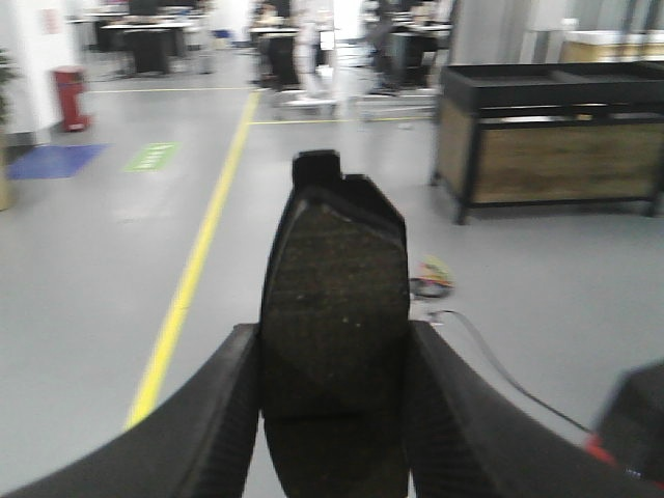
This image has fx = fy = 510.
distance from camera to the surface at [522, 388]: 1.6 meters.
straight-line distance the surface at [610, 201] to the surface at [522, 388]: 1.6 meters.
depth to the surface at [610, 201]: 2.8 meters.
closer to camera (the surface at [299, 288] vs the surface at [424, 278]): The surface at [299, 288].
